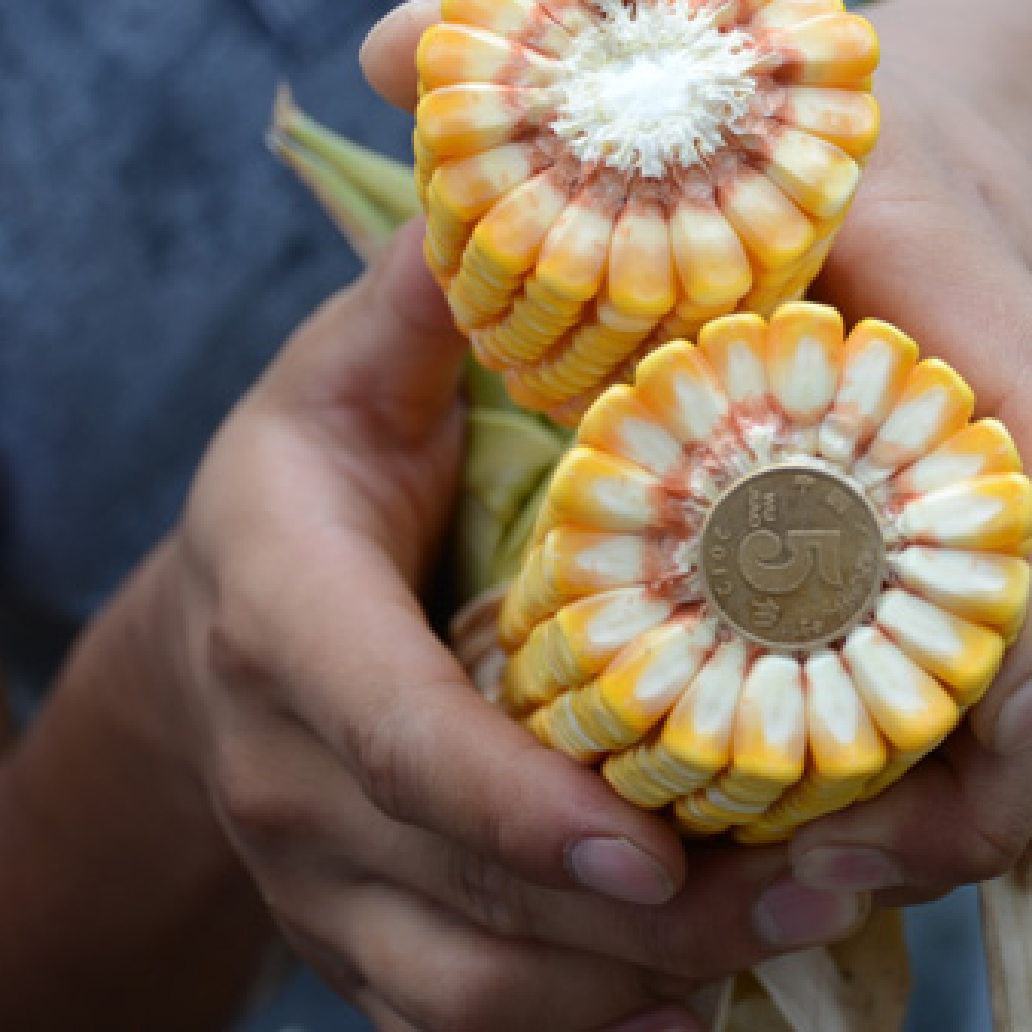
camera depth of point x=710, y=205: 30cm
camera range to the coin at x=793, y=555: 28cm
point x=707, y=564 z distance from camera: 28cm
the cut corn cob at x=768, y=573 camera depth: 28cm
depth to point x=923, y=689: 28cm
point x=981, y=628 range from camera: 29cm
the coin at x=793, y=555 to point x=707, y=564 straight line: 1cm
